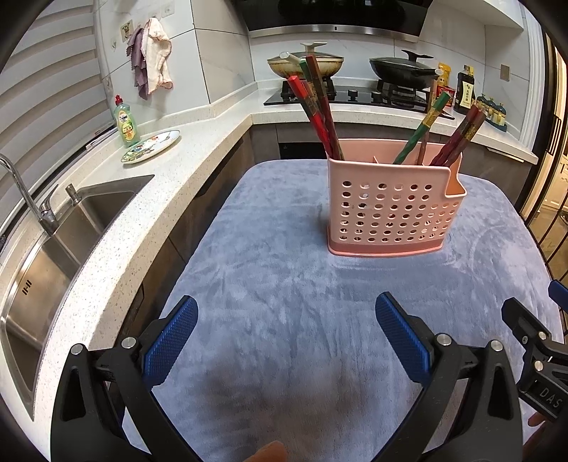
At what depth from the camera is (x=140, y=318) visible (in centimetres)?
24.9

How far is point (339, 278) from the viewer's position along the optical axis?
27.0cm

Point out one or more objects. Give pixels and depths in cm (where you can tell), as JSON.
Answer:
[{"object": "steel sink", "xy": [53, 256]}, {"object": "blue-grey cloth", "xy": [284, 284], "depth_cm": 27.5}, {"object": "speckled white counter", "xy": [149, 220], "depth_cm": 29.3}, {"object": "pink perforated utensil holder", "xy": [390, 210], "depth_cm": 22.7}, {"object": "dish soap bottle", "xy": [126, 122], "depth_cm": 58.6}, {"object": "patterned plate", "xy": [151, 145], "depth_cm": 55.0}]

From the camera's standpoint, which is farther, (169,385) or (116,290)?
(116,290)

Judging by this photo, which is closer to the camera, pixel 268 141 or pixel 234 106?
pixel 268 141

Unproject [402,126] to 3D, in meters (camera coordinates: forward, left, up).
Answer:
(0.581, -0.387, 0.341)

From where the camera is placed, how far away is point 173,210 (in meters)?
0.333

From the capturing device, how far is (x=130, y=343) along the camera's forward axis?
0.203 ft

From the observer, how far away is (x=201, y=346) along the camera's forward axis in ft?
0.730

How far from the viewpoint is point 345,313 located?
23.5 cm

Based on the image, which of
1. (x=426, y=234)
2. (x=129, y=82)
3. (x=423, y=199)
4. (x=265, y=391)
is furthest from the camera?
(x=129, y=82)

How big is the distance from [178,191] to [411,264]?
38.6cm

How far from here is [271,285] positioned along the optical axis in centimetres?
27.7

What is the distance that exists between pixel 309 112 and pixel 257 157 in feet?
2.126

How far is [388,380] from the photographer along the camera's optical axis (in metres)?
0.170

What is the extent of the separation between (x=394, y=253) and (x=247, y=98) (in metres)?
0.940

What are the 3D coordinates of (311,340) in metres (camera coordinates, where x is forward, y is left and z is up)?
(0.218, -0.030, -0.121)

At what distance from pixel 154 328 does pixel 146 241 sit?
0.804 ft
